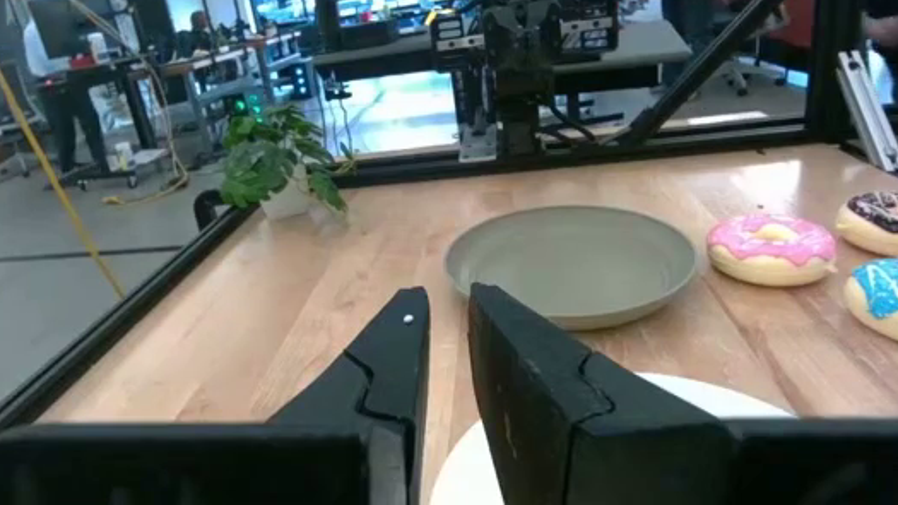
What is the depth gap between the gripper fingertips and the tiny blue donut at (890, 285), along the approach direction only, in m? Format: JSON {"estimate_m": 0.21}
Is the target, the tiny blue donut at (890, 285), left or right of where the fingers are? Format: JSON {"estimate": "right"}
